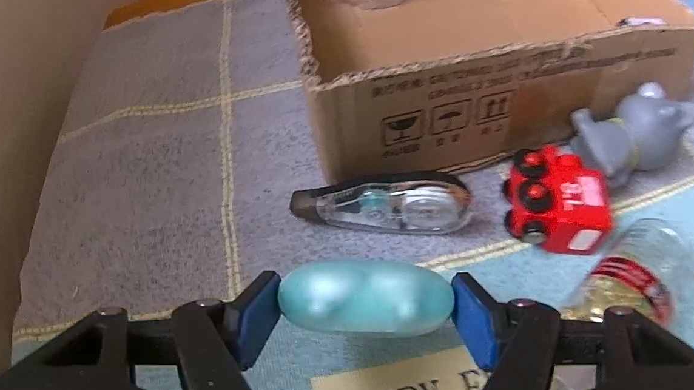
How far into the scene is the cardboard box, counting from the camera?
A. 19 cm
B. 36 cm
A. 19 cm

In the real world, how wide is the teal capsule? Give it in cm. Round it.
2 cm

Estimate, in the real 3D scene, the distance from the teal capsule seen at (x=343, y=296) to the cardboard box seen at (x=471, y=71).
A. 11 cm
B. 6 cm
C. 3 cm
A. 11 cm

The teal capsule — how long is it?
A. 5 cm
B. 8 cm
A. 5 cm

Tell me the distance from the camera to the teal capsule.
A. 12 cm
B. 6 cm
A. 12 cm

